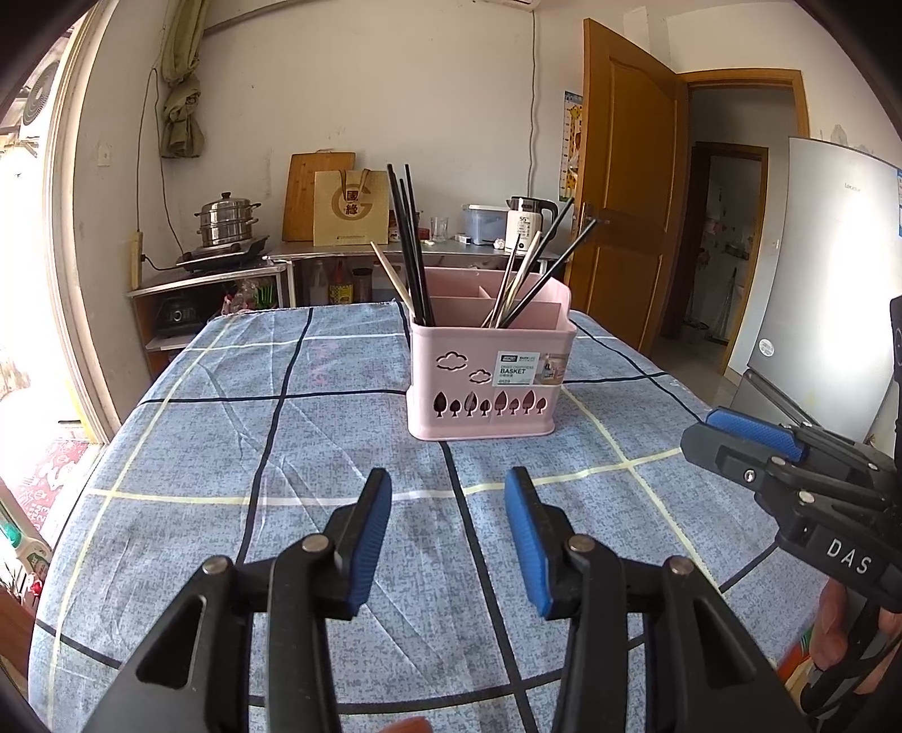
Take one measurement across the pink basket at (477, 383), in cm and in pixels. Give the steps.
True size ≈ 13.9 cm
Edge pixels: (411, 352), (566, 361)
Size in the image = √((566 - 411)² + (361 - 352)²) = 155 px
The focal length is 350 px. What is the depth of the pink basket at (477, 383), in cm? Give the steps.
Distance from the camera = focal length × true size / size in the image = 350 × 13.9 / 155 = 31.4 cm
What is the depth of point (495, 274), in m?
0.349
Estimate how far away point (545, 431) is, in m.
0.340
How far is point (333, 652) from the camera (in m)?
0.145
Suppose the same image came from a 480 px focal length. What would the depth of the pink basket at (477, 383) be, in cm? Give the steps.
Distance from the camera = focal length × true size / size in the image = 480 × 13.9 / 155 = 43.0 cm
